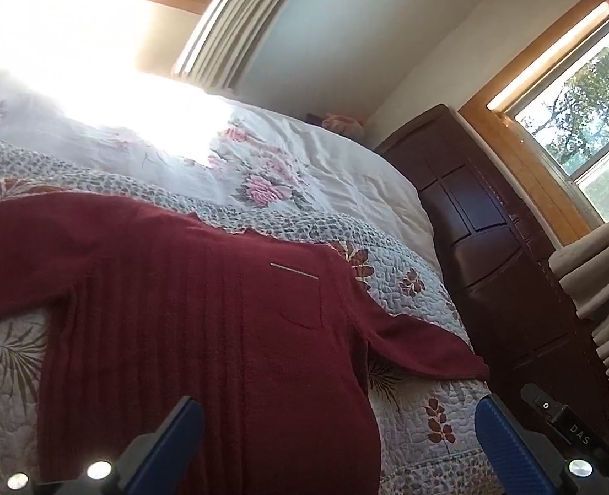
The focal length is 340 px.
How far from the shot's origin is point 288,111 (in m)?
2.082

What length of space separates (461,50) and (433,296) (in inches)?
67.94

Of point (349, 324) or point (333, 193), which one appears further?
point (333, 193)

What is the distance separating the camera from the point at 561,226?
1.020 m

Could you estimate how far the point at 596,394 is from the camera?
0.676m

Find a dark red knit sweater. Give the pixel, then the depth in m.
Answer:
(208, 322), 0.374 m

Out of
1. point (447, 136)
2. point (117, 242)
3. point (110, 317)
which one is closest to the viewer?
point (110, 317)

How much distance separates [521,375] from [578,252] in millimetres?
459

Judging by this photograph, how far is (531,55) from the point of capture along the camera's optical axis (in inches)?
47.97

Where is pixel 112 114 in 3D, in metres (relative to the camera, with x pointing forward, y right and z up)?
(0.925, -0.633, 0.459)

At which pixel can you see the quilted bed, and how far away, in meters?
[427, 421], 0.552 meters

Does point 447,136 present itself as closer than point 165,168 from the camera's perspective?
No

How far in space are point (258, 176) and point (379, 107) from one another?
1518mm

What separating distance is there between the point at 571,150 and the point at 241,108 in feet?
4.671

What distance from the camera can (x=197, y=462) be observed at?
275 millimetres

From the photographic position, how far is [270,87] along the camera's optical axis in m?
1.912

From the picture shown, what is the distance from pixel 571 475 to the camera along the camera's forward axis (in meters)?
0.051

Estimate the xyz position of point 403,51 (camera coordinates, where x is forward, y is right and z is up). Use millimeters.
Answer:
(1858, 585, 1294)

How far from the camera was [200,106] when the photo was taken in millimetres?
1178
